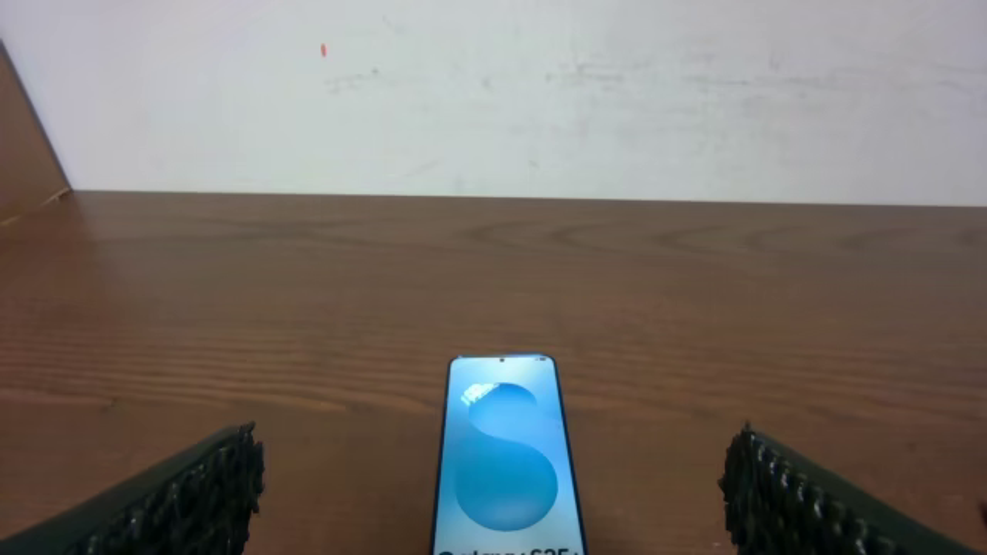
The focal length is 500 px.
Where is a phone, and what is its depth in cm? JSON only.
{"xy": [505, 484], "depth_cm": 26.6}
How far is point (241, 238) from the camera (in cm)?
51.7
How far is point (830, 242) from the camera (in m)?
0.519
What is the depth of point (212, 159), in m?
0.583
